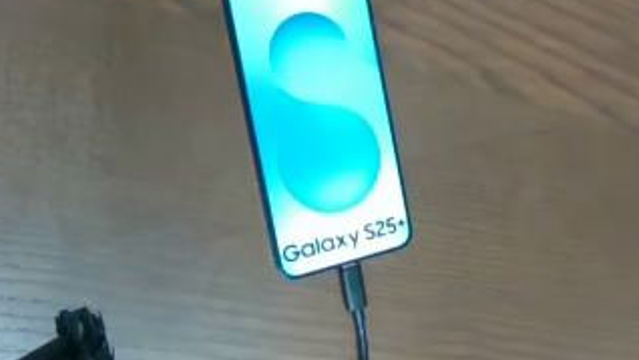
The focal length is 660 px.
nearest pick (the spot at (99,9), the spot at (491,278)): the spot at (99,9)
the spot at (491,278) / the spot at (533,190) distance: 6.0 centimeters
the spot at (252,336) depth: 33.1 centimeters
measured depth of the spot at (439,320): 36.7 centimeters
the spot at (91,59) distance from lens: 30.2 centimeters
